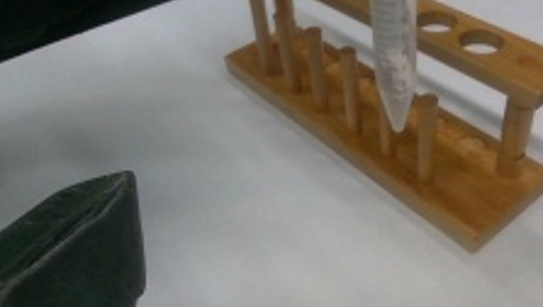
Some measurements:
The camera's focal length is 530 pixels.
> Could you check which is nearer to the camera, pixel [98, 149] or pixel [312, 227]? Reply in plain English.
Pixel [312, 227] is closer to the camera.
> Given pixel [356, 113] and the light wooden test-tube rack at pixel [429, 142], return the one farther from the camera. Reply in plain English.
The farther one is pixel [356, 113].
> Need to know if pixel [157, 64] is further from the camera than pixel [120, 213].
yep
